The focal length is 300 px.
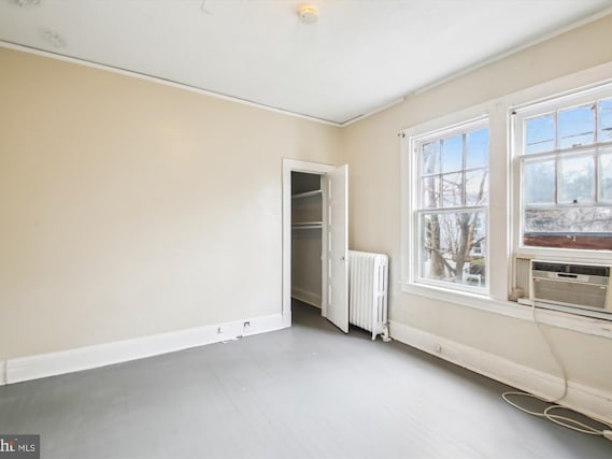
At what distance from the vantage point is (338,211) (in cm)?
385

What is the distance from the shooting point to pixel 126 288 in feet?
9.55

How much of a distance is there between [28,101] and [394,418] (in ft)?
12.4

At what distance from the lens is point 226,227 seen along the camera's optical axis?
3.46 meters

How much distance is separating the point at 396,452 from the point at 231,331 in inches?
87.8

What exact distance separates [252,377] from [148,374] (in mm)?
911

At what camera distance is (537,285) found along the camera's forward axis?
2.30 meters

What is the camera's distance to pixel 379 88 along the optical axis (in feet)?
10.5

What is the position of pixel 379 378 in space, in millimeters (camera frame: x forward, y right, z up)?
(2544, 624, -1274)

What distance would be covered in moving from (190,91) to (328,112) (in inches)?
65.6

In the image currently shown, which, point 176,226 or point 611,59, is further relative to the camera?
point 176,226

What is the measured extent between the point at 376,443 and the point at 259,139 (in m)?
3.21

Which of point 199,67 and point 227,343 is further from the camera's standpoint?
point 227,343

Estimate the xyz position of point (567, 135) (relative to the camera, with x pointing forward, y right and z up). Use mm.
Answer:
(2240, 1981, 710)

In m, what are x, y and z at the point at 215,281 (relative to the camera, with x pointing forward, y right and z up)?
(3.38, -1.02, -0.58)

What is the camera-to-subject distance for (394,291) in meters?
3.53

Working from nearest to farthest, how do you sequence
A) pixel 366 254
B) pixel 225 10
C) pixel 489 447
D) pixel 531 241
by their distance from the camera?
pixel 489 447
pixel 225 10
pixel 531 241
pixel 366 254

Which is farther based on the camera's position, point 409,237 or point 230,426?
point 409,237

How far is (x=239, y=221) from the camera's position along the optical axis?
3.55 m

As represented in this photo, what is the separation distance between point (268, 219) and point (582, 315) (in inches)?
119

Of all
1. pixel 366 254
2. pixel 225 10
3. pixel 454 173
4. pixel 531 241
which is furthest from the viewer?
pixel 366 254

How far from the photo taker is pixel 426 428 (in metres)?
1.91

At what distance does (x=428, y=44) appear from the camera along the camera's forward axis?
7.85 feet
